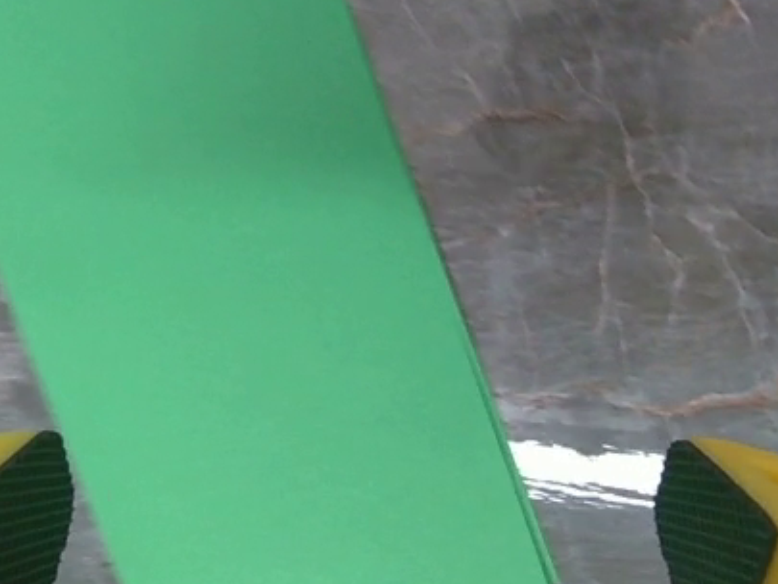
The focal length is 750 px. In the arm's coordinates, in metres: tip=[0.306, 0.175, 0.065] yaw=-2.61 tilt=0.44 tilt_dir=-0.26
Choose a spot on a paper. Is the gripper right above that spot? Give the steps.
Paper: at (202, 216)
Going straight down, the gripper lands at: (447, 339)
Offset right in the image ≈ -0.049 m
Offset up in the image ≈ 0.021 m
Image right, in the arm's axes = (cos(yaw), sin(yaw)) = (cos(-2.61), sin(-2.61)) = (-0.862, -0.507)
Image up, in the arm's axes = (-sin(yaw), cos(yaw)) = (0.507, -0.862)
Move = offset right × image right + offset up × image up = -0.049 × (-0.862, -0.507) + 0.021 × (0.507, -0.862) = (0.053, 0.007) m
New position = tip + move = (0.306, 0.175) + (0.053, 0.007) = (0.359, 0.182) m
Length of the move = √(0.053² + 0.007²) = 0.053 m
Lined up (within 0.02 m)? 0.053 ≥ 0.02, so no
